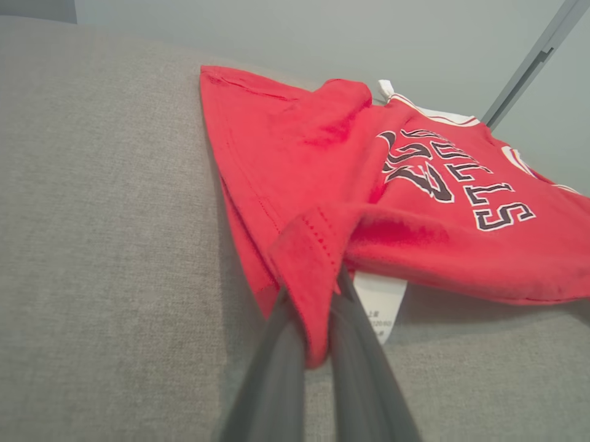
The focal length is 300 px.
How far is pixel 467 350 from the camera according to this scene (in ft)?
0.553

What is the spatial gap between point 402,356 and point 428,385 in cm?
1.9

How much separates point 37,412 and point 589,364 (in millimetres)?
303

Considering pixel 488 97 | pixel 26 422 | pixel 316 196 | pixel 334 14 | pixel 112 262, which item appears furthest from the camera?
pixel 488 97

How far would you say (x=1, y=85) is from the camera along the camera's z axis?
0.217 meters

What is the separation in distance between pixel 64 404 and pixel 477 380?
7.53 inches

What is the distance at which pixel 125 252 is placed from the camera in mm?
153

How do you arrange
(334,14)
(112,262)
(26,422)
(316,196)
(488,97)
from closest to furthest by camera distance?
1. (26,422)
2. (112,262)
3. (316,196)
4. (334,14)
5. (488,97)

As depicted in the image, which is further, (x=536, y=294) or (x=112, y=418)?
(x=536, y=294)

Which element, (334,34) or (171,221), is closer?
(171,221)

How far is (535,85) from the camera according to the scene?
26.23 inches

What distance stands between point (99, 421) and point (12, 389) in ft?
0.110

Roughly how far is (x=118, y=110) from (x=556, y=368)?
1.133ft

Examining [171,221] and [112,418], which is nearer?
[112,418]

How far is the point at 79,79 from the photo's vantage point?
24.3cm

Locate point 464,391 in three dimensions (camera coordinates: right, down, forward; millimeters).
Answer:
(90, 92, 155)

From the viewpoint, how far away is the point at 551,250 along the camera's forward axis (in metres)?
0.206

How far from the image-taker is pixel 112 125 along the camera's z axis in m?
0.212

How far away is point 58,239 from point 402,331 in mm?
180

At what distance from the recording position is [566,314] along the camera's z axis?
20.7cm

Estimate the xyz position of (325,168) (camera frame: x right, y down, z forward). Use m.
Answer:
(0.021, -0.036, 0.212)

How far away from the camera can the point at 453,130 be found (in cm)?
35.1

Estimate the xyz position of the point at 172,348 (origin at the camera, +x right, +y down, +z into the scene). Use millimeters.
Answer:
(-52, 54, 133)
